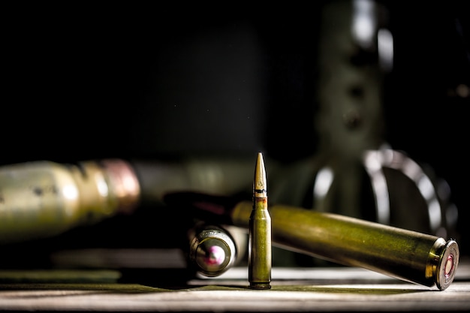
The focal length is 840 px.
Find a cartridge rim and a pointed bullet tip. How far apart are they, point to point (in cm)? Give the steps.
Cartridge rim: at (447, 265), depth ≈ 35.3 cm
Pointed bullet tip: at (260, 176), depth ≈ 36.3 cm
Difference across the image ≈ 8.7 cm
Depth difference = 36.3 − 35.3 = 1.0 cm
Total distance = √(difference across the image² + depth difference²) = √(8.7² + 1.0²) = 8.8 cm
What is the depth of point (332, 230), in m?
0.377
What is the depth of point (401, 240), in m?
0.356
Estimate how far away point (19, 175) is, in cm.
42.1
